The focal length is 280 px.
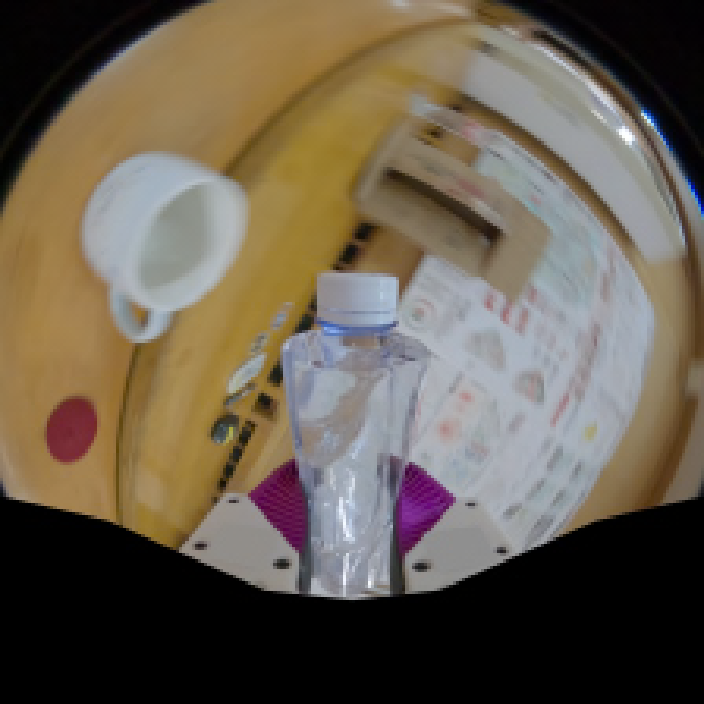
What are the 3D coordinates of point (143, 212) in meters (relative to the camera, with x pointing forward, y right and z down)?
(0.082, -0.094, -0.062)

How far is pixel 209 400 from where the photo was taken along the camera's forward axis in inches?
14.98

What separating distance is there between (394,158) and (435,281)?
0.330 meters

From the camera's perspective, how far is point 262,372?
1.955 feet

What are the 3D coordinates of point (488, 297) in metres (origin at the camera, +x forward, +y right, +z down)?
(0.677, 0.372, -0.148)

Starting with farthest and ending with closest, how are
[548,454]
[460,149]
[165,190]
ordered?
[548,454]
[460,149]
[165,190]

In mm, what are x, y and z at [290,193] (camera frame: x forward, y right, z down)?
(273, -71, -181)

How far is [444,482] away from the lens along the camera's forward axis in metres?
0.723

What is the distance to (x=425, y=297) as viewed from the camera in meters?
0.681

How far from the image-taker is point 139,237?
0.276 feet

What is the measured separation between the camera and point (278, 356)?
677 millimetres

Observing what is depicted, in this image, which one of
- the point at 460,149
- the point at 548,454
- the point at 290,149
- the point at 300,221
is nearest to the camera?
the point at 290,149

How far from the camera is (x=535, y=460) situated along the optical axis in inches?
28.00

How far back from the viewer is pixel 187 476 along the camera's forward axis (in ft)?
1.382

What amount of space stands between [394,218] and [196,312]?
17.48 inches

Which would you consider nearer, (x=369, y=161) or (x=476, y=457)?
(x=369, y=161)

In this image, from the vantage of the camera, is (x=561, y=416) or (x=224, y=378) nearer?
(x=224, y=378)

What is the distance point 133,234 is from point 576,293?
103.7cm

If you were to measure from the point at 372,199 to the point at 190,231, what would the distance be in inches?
18.79

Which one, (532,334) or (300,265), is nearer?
(300,265)

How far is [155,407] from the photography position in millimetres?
238

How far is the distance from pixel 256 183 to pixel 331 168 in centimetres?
15.7

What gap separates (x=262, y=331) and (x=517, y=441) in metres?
0.778
